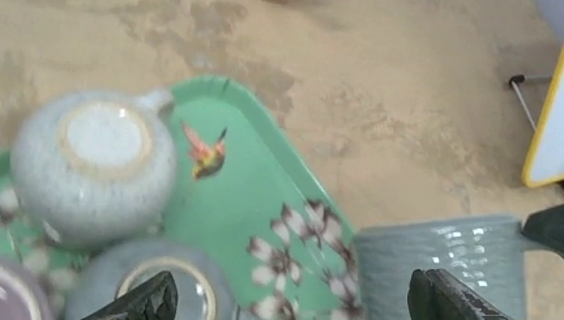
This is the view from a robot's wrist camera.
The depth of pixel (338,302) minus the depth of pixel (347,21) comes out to -0.174 meters.
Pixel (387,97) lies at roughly 0.591 meters from the camera.
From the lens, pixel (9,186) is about 0.389 meters away.
